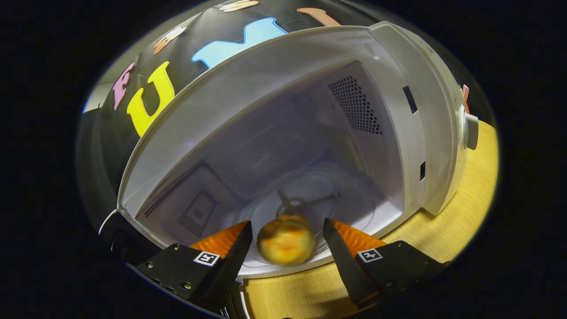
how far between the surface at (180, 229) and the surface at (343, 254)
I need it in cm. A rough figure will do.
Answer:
25
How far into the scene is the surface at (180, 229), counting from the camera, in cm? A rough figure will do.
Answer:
17
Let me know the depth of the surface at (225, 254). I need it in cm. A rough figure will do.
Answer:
8
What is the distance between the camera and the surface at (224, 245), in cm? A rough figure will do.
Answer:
9
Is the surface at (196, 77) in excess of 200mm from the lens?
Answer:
yes
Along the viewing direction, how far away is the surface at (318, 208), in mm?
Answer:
208
